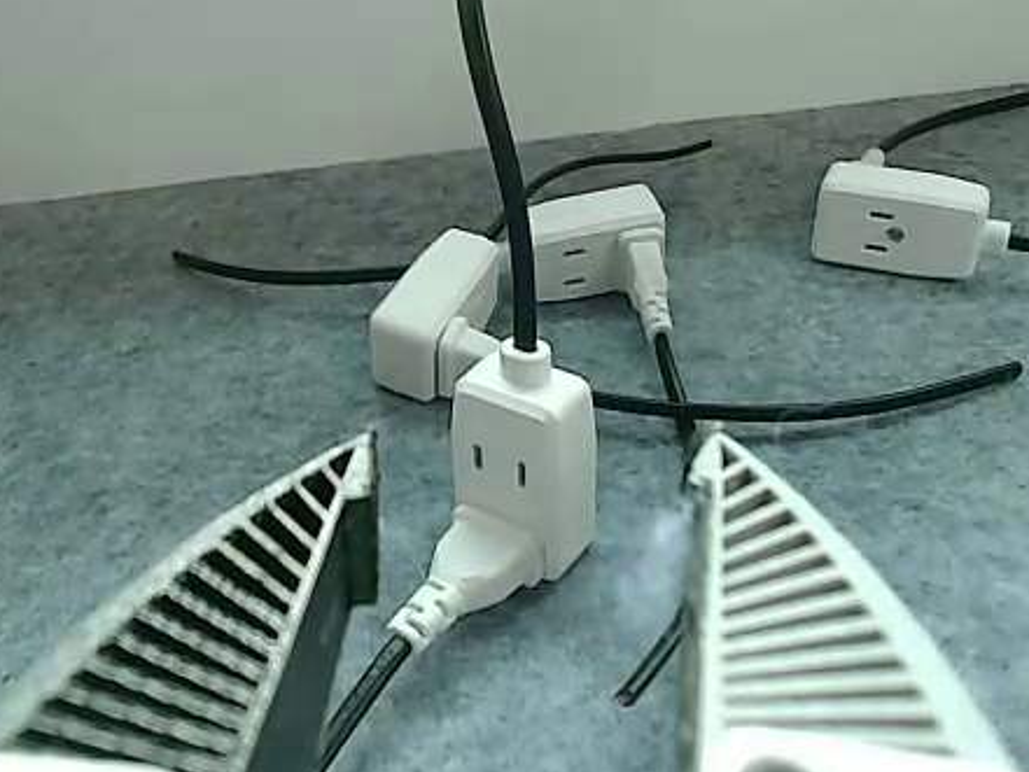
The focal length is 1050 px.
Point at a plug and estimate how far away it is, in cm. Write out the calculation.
Location: (885, 218)
Edge pixels: (817, 200), (1007, 236)
Span in the image = √((1007 − 817)² + (236 − 200)²) = 193 px
Actual span ≈ 5.9 cm
Depth = focal length × actual span / span in the image = 1050 × 5.9 / 193 = 32.1 cm
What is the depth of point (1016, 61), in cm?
46.1
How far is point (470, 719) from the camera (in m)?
0.220
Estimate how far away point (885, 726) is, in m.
0.082
